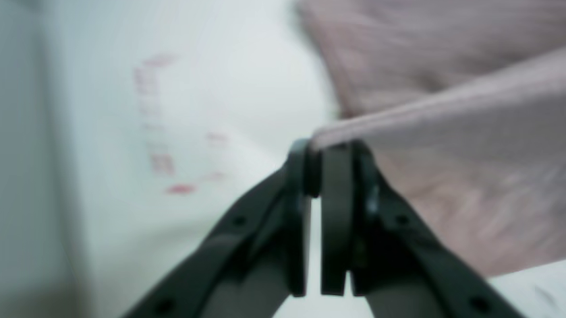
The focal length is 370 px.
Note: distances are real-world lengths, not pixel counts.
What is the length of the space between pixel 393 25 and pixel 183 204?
264 millimetres

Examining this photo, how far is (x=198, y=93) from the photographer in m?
0.407

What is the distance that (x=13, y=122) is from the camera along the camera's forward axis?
56.8 centimetres

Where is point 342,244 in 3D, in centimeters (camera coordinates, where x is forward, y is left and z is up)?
(9.0, -1.5, -2.2)

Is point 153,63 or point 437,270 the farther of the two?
point 153,63

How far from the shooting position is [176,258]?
1.248 feet

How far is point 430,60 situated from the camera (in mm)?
264

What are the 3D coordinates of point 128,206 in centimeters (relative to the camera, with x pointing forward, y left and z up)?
(43.5, 17.2, -5.5)

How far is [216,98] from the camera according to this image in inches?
15.47

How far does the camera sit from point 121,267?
1.376 ft

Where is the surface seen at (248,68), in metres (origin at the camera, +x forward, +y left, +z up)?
(0.377, 0.032, 0.089)

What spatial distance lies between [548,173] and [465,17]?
12.4cm

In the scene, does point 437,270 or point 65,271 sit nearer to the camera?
point 437,270

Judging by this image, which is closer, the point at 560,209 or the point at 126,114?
the point at 560,209

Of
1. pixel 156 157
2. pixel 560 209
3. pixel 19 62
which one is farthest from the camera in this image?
pixel 19 62

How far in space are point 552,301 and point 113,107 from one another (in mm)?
488

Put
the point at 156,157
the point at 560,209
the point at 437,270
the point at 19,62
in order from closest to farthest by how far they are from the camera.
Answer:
the point at 437,270
the point at 560,209
the point at 156,157
the point at 19,62

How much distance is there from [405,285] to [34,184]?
2.022 feet

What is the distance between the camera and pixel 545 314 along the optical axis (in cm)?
20.7

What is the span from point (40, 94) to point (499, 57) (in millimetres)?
638

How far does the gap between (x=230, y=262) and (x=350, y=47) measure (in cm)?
27.4

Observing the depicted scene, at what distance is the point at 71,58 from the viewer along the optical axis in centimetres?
55.2

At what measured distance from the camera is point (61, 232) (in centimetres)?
55.5
